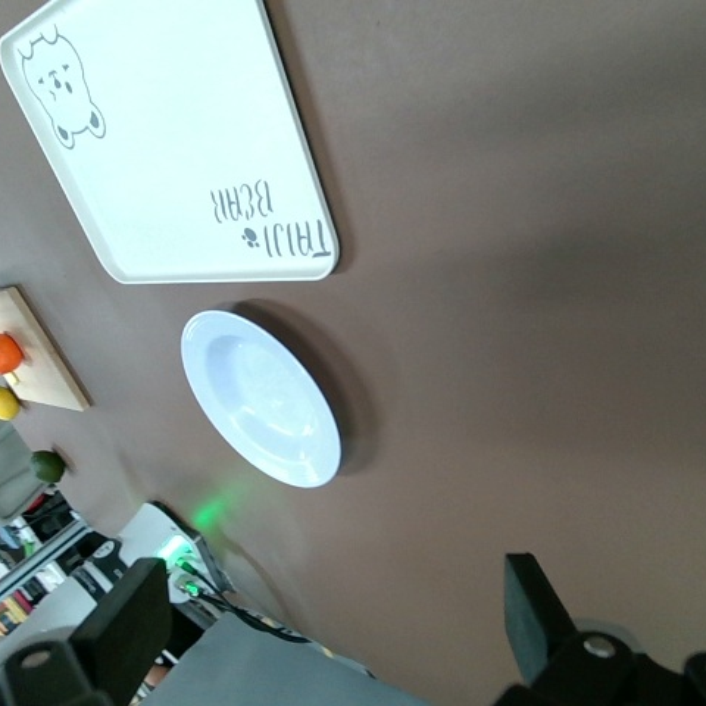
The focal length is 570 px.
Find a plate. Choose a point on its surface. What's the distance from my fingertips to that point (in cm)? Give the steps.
Where the fingertips would meet: at (338, 562), depth: about 16.4 cm
Plate: at (262, 400), depth: about 63.4 cm
Forward = object depth - fingertip depth = 63.4 - 16.4 = 47.0 cm
Right of the fingertips: about -11.5 cm
Down from the fingertips: about -0.9 cm
Total distance = sqrt(forward^2 + right^2 + down^2) = sqrt(47.0^2 + (-11.5)^2 + (-0.9)^2) = 48.4 cm
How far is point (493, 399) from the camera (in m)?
0.443
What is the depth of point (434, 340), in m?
0.448
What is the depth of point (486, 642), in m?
0.636
